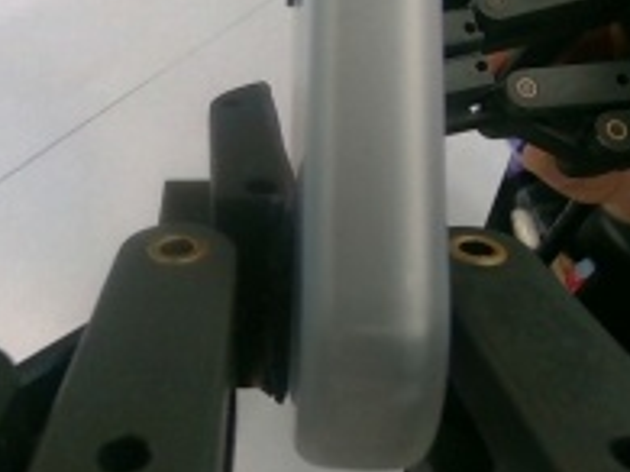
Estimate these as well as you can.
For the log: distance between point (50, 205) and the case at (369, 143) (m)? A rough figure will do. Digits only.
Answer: 0.19
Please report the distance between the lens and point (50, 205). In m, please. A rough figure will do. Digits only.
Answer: 0.23
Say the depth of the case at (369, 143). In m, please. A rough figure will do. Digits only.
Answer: 0.07
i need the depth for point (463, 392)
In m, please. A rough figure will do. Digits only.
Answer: 0.07
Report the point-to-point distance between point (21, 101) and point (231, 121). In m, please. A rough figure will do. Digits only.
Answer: 0.16
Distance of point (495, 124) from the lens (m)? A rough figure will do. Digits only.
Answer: 0.17
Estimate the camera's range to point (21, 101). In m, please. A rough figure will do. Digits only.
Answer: 0.24
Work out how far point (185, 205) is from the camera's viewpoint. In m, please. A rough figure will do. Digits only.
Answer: 0.10
